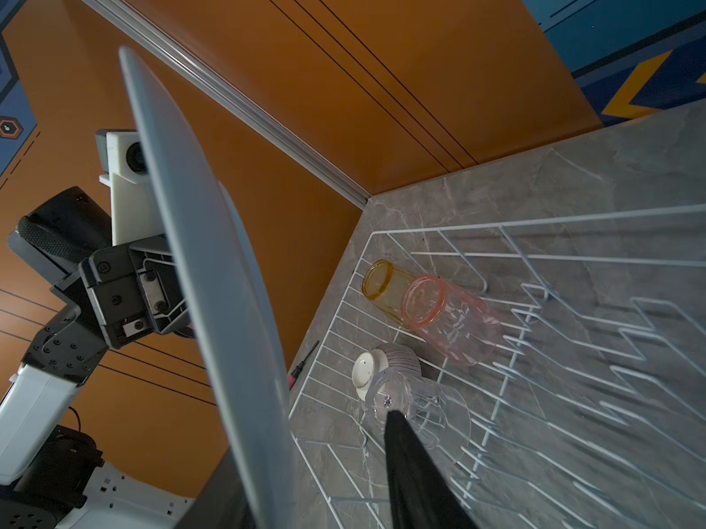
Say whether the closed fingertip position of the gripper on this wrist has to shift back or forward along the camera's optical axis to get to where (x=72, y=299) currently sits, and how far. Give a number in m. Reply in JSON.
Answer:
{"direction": "forward", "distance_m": 0.156}

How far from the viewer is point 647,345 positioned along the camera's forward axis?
0.925 ft

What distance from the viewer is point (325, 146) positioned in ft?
2.629

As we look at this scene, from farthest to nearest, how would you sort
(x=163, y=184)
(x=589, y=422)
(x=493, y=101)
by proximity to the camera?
(x=493, y=101) > (x=589, y=422) > (x=163, y=184)

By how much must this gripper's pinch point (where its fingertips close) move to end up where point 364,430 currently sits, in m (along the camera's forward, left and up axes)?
(0.395, -0.024, -0.204)

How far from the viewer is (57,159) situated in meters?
0.600

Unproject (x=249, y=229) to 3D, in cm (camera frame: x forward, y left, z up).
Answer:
(80.1, 28.9, 9.3)

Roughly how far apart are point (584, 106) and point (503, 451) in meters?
0.421

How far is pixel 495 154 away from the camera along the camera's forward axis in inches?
22.41

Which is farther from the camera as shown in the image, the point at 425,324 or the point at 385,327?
the point at 385,327

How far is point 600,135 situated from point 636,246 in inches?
6.59

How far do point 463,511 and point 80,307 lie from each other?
331mm

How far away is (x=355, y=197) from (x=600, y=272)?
2.215ft

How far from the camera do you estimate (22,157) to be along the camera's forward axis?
22.54 inches

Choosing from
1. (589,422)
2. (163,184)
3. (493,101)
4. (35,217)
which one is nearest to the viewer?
(163,184)

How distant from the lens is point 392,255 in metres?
0.664

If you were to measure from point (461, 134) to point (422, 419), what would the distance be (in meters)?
0.456

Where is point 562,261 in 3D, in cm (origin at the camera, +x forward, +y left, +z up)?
(37.3, -24.6, 0.4)

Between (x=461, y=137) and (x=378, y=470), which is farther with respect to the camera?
(x=461, y=137)

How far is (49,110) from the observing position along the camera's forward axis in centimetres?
58.8

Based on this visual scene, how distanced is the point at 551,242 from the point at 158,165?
441mm

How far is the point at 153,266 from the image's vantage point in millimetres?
197

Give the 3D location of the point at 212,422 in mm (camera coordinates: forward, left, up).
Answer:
(777, 377, -396)

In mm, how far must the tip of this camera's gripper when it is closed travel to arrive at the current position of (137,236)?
209

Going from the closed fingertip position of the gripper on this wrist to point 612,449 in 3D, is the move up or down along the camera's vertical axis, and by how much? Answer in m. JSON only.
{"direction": "down", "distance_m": 0.096}

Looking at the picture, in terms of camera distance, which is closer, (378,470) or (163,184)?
(163,184)

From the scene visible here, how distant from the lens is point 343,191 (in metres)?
0.911
